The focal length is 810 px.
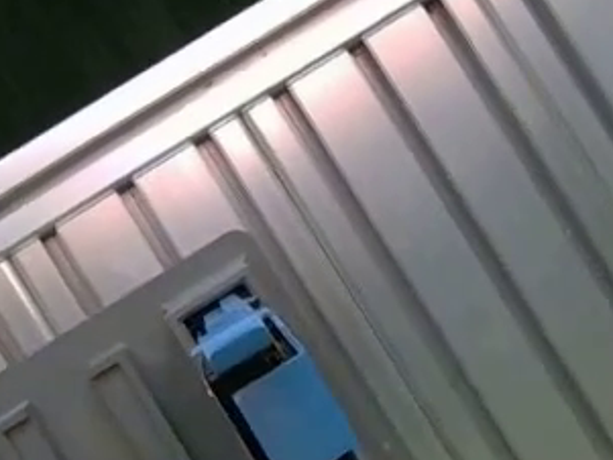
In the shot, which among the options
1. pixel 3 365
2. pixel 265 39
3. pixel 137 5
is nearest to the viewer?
pixel 3 365

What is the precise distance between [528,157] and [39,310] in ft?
0.739

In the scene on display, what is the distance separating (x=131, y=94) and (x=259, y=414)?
195 mm

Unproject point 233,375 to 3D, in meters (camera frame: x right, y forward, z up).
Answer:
(-0.018, 0.195, -0.035)

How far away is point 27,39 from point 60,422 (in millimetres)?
907

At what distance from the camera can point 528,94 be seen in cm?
37.0

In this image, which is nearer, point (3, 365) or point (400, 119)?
point (3, 365)

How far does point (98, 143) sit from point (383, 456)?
18.5cm

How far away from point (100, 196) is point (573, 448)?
23.5 centimetres

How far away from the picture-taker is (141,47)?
1135 mm

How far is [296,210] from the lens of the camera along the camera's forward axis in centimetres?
35.7

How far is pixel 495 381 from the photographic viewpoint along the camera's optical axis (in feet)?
1.201

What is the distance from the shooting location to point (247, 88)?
0.355m

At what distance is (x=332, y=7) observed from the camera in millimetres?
362

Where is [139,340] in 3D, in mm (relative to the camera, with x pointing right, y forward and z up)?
(-71, 337, -47)

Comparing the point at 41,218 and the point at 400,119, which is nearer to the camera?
the point at 41,218

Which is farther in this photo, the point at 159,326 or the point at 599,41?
the point at 599,41

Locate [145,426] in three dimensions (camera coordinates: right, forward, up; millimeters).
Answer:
(-67, 331, -81)

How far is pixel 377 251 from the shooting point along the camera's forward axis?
361 millimetres

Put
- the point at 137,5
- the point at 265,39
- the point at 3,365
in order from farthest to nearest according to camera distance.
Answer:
1. the point at 137,5
2. the point at 265,39
3. the point at 3,365

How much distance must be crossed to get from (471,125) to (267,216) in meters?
0.099

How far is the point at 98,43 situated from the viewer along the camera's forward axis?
1.127 metres

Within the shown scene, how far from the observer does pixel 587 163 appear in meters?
0.373
